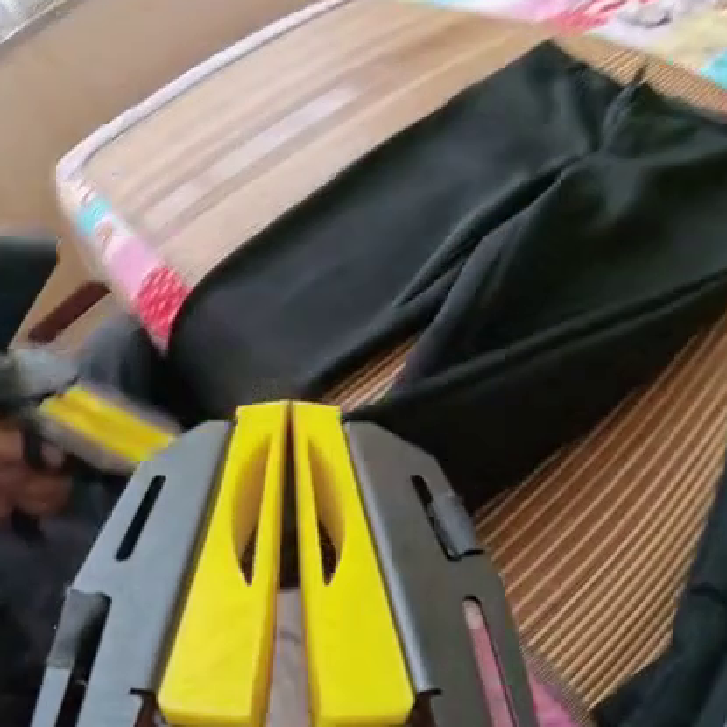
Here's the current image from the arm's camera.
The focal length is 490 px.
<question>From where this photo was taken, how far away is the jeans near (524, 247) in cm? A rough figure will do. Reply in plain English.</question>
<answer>The image puts the jeans near (524, 247) at a depth of 44 cm.</answer>
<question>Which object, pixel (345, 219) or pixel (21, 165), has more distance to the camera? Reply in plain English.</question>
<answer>From the camera's viewpoint, the farther of pixel (345, 219) and pixel (21, 165) is pixel (21, 165).</answer>
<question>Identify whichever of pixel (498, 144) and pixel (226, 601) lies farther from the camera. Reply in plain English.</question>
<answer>Comparing pixel (498, 144) with pixel (226, 601), the object at greater depth is pixel (498, 144).</answer>
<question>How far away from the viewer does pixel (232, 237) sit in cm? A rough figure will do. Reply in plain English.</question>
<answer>Along the camera's viewing axis, pixel (232, 237) is 61 cm out.</answer>
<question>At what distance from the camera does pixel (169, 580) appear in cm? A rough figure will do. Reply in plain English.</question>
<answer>From the lens, pixel (169, 580) is about 7 cm away.</answer>
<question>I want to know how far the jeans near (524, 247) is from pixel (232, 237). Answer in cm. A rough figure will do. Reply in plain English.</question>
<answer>From the jeans near (524, 247) to pixel (232, 237) it is 36 cm.</answer>
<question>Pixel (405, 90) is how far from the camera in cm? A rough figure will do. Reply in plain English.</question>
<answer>The distance between the lens and pixel (405, 90) is 75 cm.</answer>
